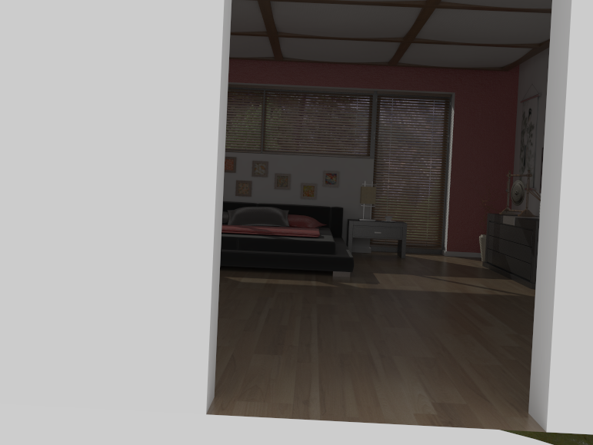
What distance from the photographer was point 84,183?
2.40 metres

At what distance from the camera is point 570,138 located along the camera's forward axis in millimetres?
2352

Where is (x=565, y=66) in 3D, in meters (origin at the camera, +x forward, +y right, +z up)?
(2.36, 0.94, 0.54)

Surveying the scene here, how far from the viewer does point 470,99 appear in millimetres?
8660

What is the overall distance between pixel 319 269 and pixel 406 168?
318 centimetres

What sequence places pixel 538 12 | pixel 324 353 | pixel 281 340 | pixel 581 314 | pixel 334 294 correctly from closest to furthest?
pixel 581 314, pixel 324 353, pixel 281 340, pixel 334 294, pixel 538 12

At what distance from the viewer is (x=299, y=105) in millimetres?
8908

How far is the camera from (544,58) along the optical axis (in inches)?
302

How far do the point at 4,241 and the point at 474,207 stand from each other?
7138mm

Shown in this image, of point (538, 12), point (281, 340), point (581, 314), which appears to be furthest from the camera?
point (538, 12)

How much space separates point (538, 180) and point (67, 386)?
6.45m

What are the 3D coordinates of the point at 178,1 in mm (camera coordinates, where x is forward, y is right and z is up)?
(2358, -412, 768)

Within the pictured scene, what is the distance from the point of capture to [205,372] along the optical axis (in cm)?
243

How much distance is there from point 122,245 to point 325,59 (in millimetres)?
6116

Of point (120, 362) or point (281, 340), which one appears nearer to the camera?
point (120, 362)

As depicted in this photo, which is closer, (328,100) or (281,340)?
(281,340)

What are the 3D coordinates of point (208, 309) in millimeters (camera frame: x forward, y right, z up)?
(2414, -309, -306)

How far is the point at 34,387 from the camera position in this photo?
2445 mm

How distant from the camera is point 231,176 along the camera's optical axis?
869cm

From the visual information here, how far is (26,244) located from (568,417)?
2001 mm

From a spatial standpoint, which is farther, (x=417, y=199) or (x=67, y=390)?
(x=417, y=199)

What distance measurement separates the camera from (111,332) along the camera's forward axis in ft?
7.96

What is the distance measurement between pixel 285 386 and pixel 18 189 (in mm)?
1285
